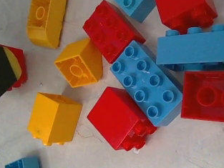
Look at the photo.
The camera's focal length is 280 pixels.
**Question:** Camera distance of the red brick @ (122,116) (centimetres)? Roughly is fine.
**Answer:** 21

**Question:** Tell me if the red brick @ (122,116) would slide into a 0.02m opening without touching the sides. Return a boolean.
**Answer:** False

